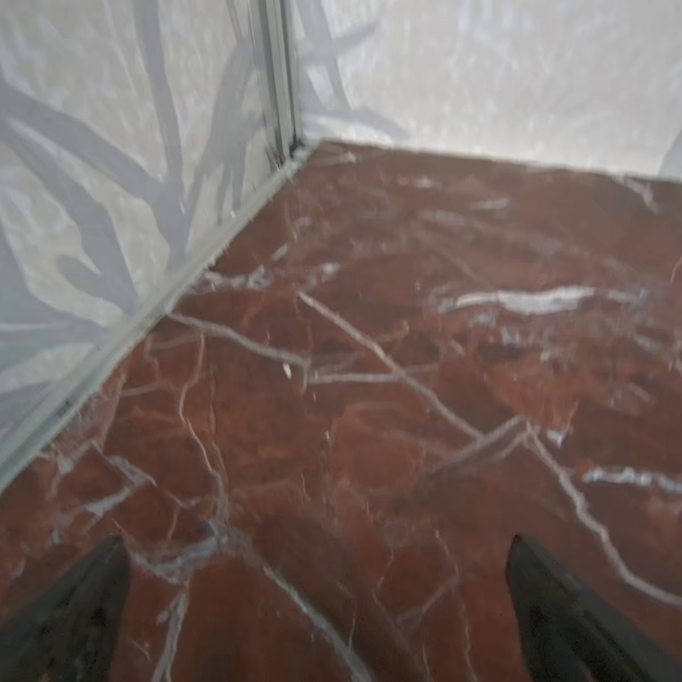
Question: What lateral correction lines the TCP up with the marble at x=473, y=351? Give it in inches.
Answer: About 3.6 inches right.

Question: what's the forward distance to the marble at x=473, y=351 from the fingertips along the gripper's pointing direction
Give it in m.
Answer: 0.131 meters forward.

